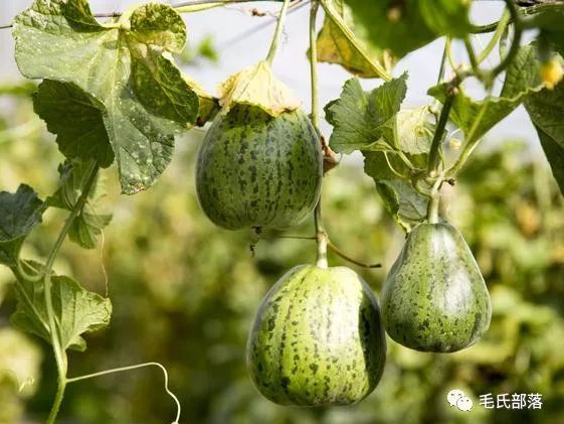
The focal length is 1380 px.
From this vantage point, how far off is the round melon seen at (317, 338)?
That's 108.8 cm.
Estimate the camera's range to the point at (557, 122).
Roughly 102.6 cm.
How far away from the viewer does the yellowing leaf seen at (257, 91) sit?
About 109.0 cm.
